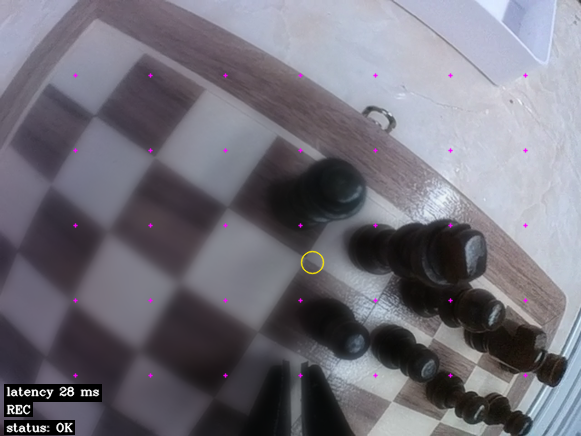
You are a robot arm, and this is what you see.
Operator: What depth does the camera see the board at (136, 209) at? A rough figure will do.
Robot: Roughly 0.10 m.
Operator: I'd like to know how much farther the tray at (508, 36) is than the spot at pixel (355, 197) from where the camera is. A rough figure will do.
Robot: Roughly 0.05 m.
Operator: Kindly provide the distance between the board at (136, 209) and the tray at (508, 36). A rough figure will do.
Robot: Roughly 0.18 m.
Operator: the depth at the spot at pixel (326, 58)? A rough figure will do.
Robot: Roughly 0.14 m.
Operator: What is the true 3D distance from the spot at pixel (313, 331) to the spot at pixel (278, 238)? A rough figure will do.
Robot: Roughly 0.03 m.
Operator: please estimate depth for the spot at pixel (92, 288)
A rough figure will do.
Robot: Roughly 0.09 m.
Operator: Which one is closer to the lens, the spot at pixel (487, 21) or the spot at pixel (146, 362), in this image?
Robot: The spot at pixel (146, 362).
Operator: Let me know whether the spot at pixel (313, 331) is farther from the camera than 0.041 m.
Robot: Yes.
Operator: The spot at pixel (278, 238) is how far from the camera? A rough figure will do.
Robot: Roughly 0.11 m.
